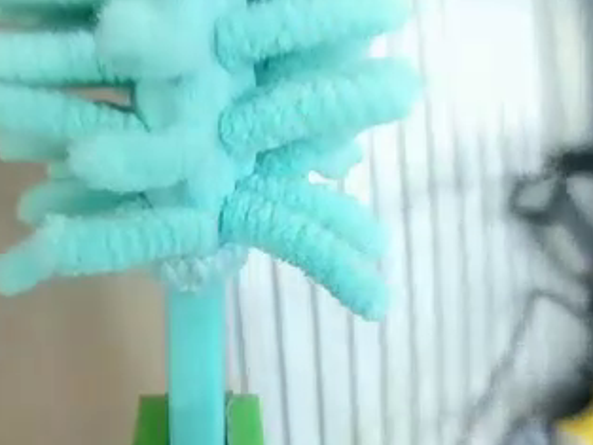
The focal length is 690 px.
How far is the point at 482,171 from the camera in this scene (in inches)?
22.25

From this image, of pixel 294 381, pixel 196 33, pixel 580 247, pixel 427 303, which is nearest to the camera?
pixel 196 33

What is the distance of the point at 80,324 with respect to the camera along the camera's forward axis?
0.797 ft

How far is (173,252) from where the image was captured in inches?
3.94

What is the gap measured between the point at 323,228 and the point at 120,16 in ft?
0.142

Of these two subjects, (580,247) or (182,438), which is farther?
(580,247)

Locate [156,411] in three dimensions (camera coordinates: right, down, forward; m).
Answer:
(-0.027, 0.037, 0.127)

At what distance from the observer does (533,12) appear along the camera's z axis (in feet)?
1.974

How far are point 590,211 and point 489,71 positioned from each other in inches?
6.66

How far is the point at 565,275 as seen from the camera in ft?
2.074

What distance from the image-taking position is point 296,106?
0.099 m

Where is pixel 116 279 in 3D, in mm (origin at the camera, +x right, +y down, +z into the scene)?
(-67, 21, 251)

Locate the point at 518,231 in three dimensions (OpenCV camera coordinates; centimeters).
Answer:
(19.8, 0.7, 59.3)

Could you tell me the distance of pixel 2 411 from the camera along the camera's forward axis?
0.744 ft

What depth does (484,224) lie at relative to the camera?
0.568 m

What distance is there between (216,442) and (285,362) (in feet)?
1.177

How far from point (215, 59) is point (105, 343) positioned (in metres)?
0.178

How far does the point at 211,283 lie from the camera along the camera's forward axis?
4.22 inches

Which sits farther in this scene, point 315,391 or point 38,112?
point 315,391

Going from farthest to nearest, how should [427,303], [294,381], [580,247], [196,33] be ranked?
[580,247]
[427,303]
[294,381]
[196,33]

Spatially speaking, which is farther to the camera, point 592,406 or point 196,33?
point 592,406

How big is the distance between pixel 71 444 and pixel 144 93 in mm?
191

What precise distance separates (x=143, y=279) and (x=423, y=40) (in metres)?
0.352
